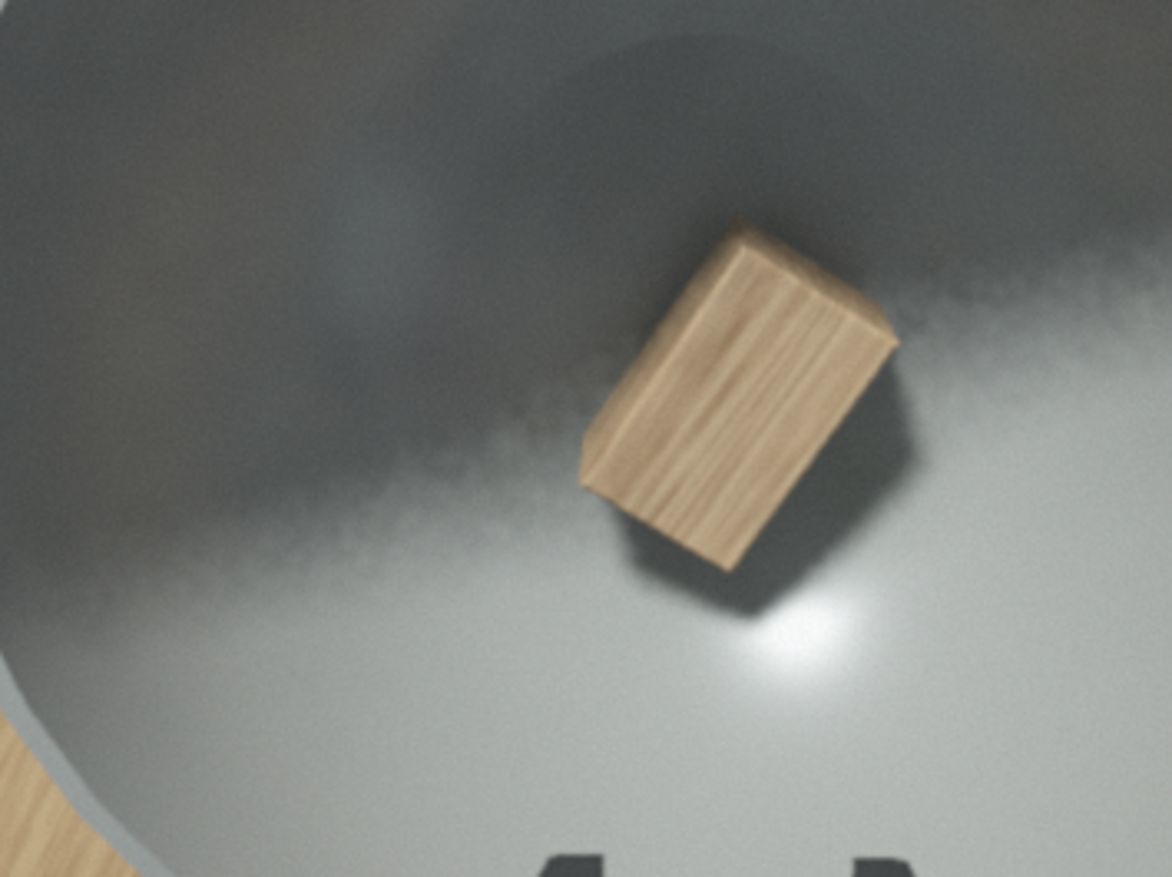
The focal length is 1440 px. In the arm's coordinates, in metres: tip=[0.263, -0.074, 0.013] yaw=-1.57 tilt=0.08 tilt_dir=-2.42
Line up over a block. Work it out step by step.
Block: at (733, 395)
Spot straight below the gripper: (693, 451)
Error right in the picture ≈ 0.006 m
Error up in the picture ≈ 0.009 m
Picture right, in the arm's axes = (cos(yaw), sin(yaw)) = (cos(-1.57), sin(-1.57)) = (0.001, -1.000)
Picture up, in the arm's axes = (-sin(yaw), cos(yaw)) = (1.000, 0.001)
Move = error right × picture right + error up × picture up = 0.006 × (0.001, -1.000) + 0.009 × (1.000, 0.001) = (0.009, -0.006) m
Goal = tip + move = (0.263, -0.074) + (0.009, -0.006) = (0.272, -0.080) m
Distance to move = √(0.009² + (-0.006)²) = 0.011 m
Lined up to begin with (within 0.02 m)? 0.011 < 0.02, so yes
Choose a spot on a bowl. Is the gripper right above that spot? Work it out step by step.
Bowl: at (511, 140)
Spot straight below the gripper: (693, 451)
Error right in the picture ≈ -0.027 m
Error up in the picture ≈ 0.042 m
Picture right, in the arm's axes = (cos(yaw), sin(yaw)) = (cos(-1.57), sin(-1.57)) = (0.001, -1.000)
Picture up, in the arm's axes = (-sin(yaw), cos(yaw)) = (1.000, 0.001)
Move = error right × picture right + error up × picture up = -0.027 × (0.001, -1.000) + 0.042 × (1.000, 0.001) = (0.042, 0.027) m
Goal = tip + move = (0.263, -0.074) + (0.042, 0.027) = (0.305, -0.047) m
Distance to move = √(0.042² + 0.027²) = 0.050 m
Lined up (within 0.02 m)? 0.050 ≥ 0.02, so no
